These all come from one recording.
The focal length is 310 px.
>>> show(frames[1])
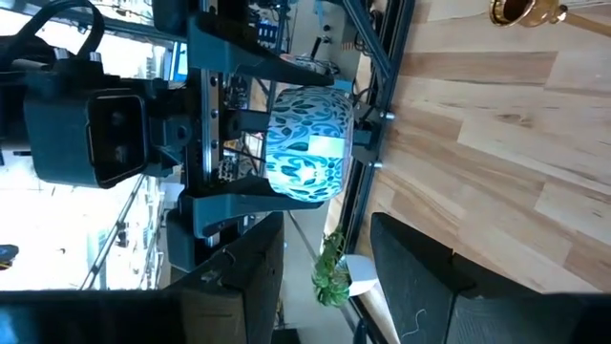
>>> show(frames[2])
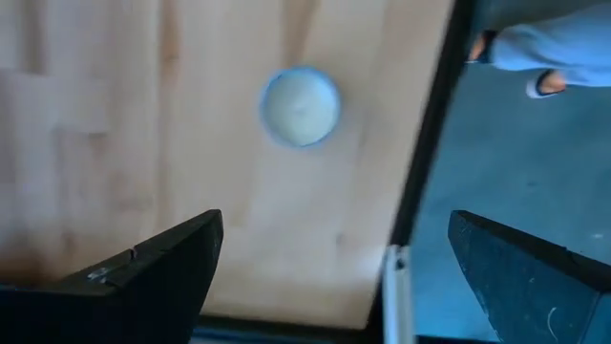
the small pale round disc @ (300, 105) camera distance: 0.24 m
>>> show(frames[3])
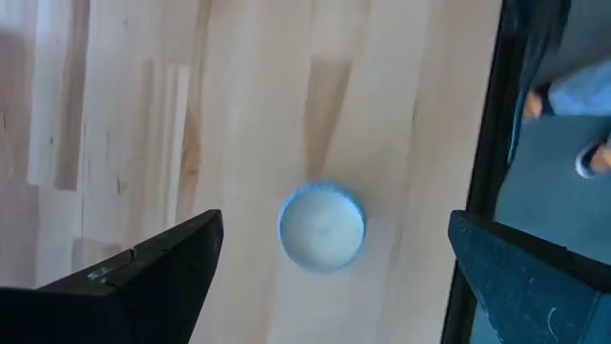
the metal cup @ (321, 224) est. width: 0.06 m
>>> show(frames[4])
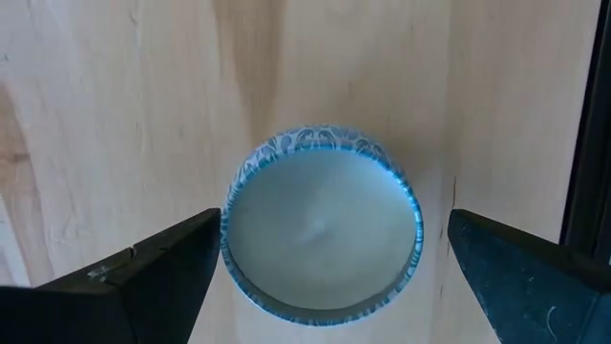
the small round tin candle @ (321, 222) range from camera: 0.10 m
